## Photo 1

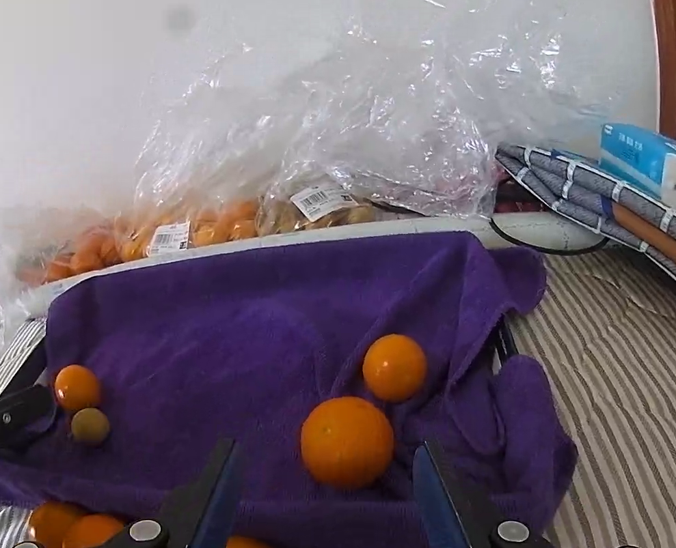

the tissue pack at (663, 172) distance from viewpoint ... 26.5 centimetres
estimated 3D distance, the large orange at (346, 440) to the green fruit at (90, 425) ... 16.1 centimetres
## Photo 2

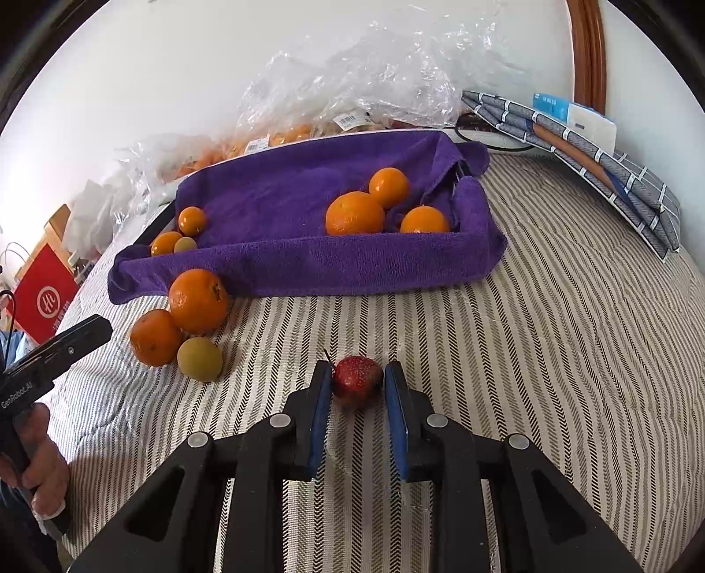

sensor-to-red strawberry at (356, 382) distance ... 11.1 centimetres
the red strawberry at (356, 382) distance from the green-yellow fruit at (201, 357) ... 8.9 centimetres
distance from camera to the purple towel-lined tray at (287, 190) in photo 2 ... 26.7 centimetres
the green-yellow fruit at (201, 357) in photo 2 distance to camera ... 13.1 centimetres
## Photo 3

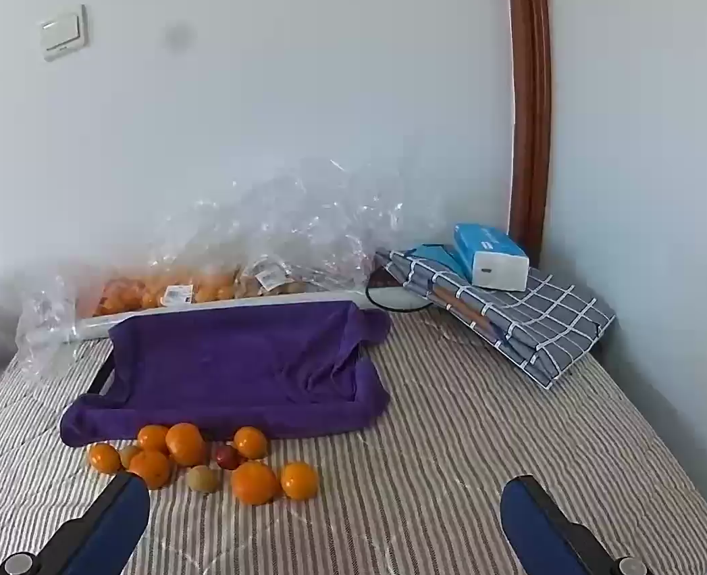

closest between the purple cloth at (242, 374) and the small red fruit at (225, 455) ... the small red fruit
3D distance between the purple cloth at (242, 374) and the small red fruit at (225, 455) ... 13.7 centimetres
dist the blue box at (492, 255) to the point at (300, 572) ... 47.9 centimetres
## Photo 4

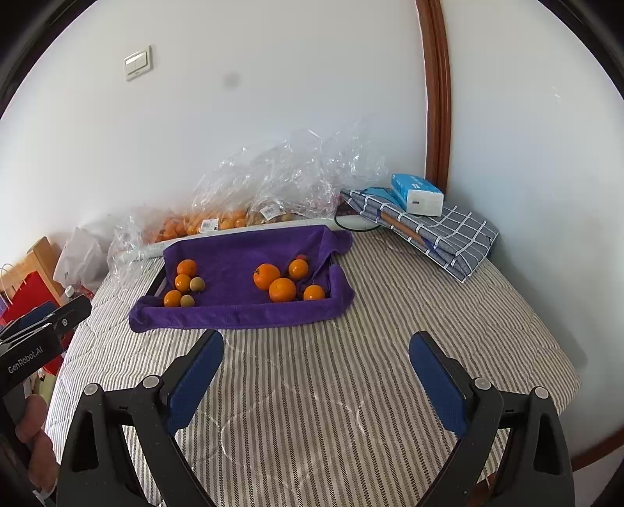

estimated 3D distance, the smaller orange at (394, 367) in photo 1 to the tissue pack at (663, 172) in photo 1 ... 28.6 centimetres
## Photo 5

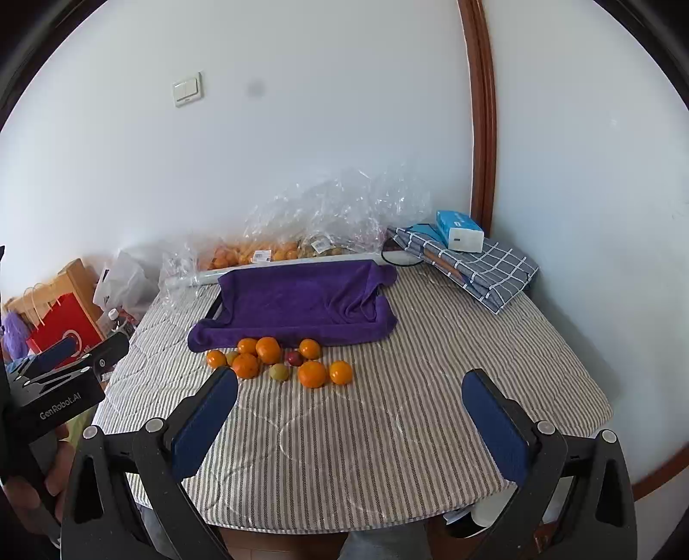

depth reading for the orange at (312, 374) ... 35.4 centimetres
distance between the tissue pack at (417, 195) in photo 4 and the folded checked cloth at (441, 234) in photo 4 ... 11.0 centimetres
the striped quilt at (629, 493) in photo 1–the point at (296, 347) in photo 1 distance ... 20.1 centimetres
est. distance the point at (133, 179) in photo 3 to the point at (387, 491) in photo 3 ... 63.2 centimetres
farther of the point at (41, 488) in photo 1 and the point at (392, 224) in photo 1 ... the point at (392, 224) in photo 1
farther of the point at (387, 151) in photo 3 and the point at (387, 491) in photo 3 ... the point at (387, 151) in photo 3
